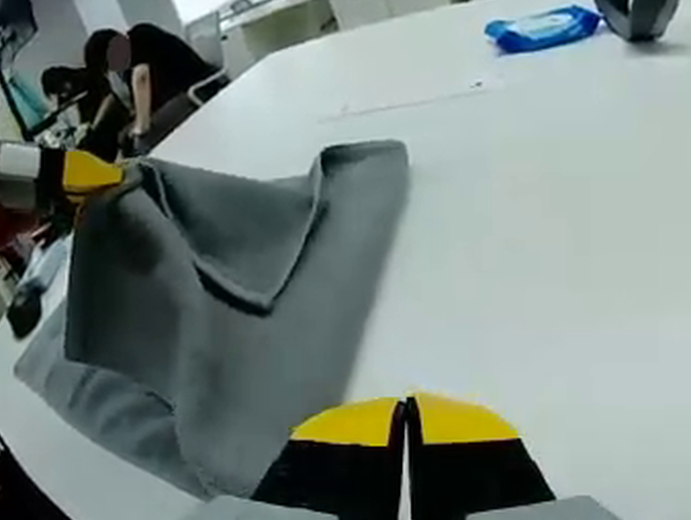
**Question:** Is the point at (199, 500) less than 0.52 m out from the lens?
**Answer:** Yes.

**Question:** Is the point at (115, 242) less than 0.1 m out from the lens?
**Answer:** No.

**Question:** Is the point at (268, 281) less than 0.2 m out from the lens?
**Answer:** No.

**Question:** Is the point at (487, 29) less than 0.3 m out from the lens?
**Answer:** No.

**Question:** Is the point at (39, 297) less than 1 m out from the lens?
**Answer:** Yes.

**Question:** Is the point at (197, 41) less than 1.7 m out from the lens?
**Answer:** No.

